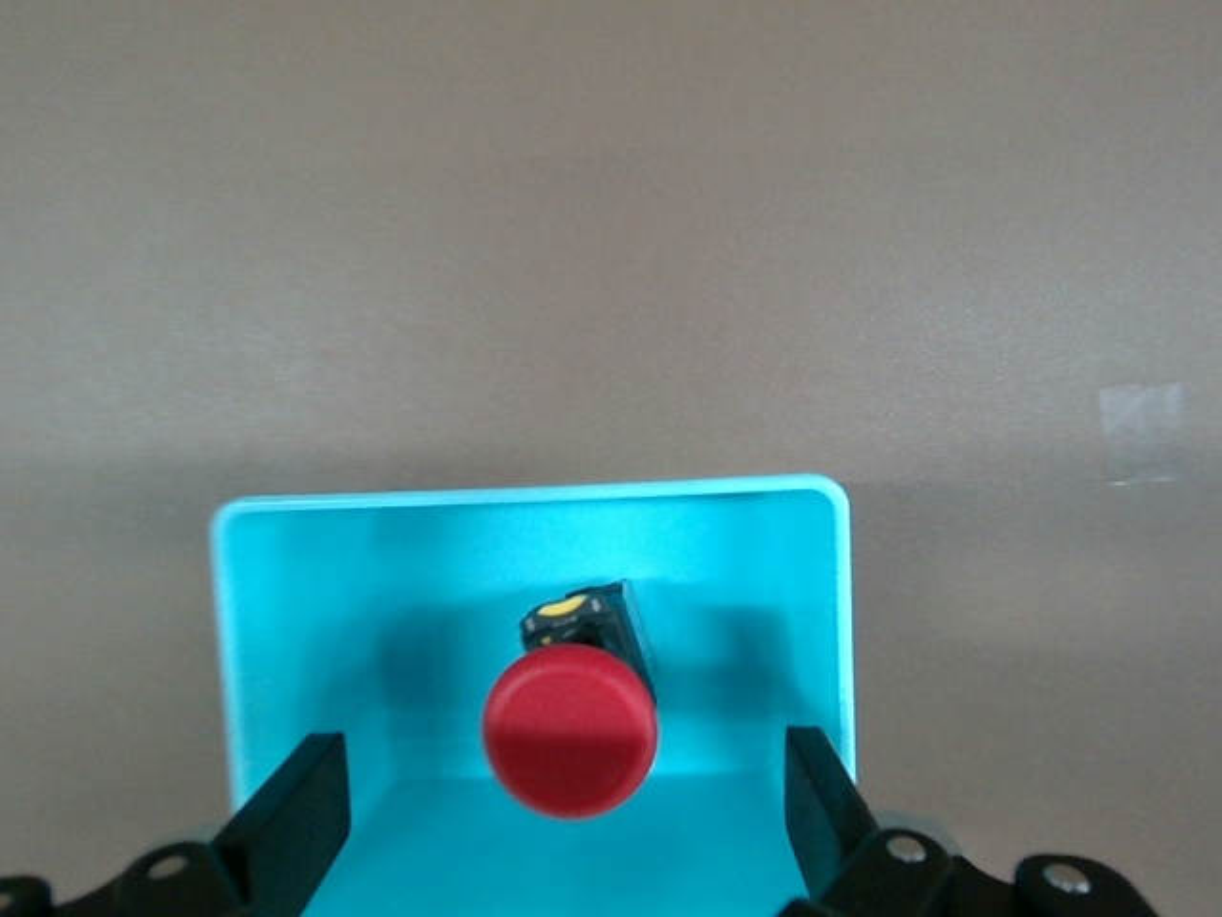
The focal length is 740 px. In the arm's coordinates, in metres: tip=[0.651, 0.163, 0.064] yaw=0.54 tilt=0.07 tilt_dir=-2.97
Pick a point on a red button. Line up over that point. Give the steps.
Red button: pixel (571, 734)
Where the gripper would land: (570, 746)
Gap right in the image ≈ 0.002 m
Gap up in the image ≈ 0.005 m
Image right, in the arm's axes = (cos(yaw), sin(yaw)) = (cos(0.54), sin(0.54)) = (0.858, 0.514)
Image up, in the arm's axes = (-sin(yaw), cos(yaw)) = (-0.514, 0.858)
Move = gap right × image right + gap up × image up = 0.002 × (0.858, 0.514) + 0.005 × (-0.514, 0.858) = (-0.001, 0.005) m
Goal = tip + move = (0.651, 0.163) + (-0.001, 0.005) = (0.650, 0.168) m
Distance to move = √((-0.001)² + 0.005²) = 0.005 m
Already lined up (within 0.02 m)? 0.005 < 0.02, so yes
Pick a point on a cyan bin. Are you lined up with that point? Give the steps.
Cyan bin: pixel (308, 574)
Where the gripper would land: (570, 746)
Gap right in the image ≈ -0.073 m
Gap up in the image ≈ 0.033 m
Image right, in the arm's axes = (cos(yaw), sin(yaw)) = (cos(0.54), sin(0.54)) = (0.858, 0.514)
Image up, in the arm's axes = (-sin(yaw), cos(yaw)) = (-0.514, 0.858)
Move = gap right × image right + gap up × image up = -0.073 × (0.858, 0.514) + 0.033 × (-0.514, 0.858) = (-0.080, -0.009) m
Goal = tip + move = (0.651, 0.163) + (-0.080, -0.009) = (0.571, 0.154) m
Distance to move = √((-0.080)² + (-0.009)²) = 0.081 m
Lined up (within 0.02 m)? 0.081 ≥ 0.02, so no
